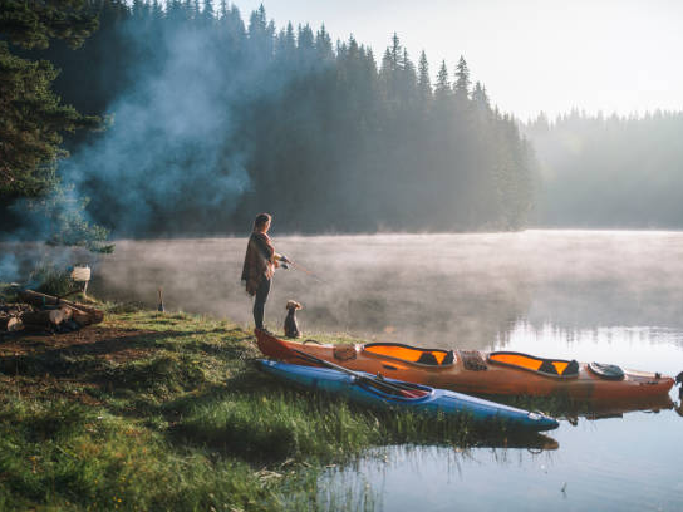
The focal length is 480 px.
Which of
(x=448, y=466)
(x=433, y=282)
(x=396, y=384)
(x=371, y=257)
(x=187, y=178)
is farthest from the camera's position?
(x=187, y=178)

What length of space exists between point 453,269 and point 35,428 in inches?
991

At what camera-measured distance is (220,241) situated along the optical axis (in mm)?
44844

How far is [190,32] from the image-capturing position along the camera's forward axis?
6055cm

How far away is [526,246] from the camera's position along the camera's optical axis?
148 ft

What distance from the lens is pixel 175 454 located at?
15.7 feet

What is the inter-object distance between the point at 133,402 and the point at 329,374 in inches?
101

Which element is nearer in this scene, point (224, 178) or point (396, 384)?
point (396, 384)

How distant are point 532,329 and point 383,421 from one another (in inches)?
379

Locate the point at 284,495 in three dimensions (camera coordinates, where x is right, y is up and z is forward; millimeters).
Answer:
(-541, -2257, 4566)

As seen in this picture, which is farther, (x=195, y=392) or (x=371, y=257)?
(x=371, y=257)

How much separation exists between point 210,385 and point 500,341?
8551 mm

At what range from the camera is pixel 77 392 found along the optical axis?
5.91 meters

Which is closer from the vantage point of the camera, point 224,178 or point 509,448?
point 509,448

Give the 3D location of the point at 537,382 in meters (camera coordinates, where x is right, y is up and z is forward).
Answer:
(3.00, -1.93, 7.49)

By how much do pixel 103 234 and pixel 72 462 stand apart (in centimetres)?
1359

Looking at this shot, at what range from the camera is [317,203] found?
180 feet

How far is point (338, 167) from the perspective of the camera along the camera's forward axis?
57.0 m

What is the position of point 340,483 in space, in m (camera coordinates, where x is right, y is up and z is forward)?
(-0.01, -2.38, 5.08)

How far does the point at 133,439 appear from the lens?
4834 mm

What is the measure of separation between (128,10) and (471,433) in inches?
2530

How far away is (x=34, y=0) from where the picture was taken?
9022mm

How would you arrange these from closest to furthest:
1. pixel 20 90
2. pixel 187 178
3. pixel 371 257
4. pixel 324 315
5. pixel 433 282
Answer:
pixel 20 90, pixel 324 315, pixel 433 282, pixel 371 257, pixel 187 178
